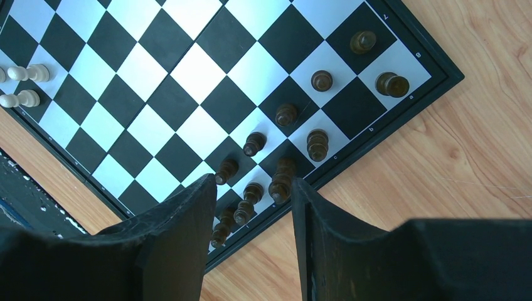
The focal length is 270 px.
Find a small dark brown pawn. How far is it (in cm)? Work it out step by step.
Location: (322, 78)
Edges: (311, 80), (332, 80)
Apparent size = 332 - 311 = 21 px
Physical size: about 1.4 cm
Depth = focal length * physical size / apparent size = 270 * 1.4 / 21 = 18.0 cm
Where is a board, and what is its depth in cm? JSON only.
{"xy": [178, 71], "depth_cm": 22.3}
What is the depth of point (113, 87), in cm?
23.9
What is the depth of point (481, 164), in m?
0.219
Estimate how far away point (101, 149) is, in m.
0.263
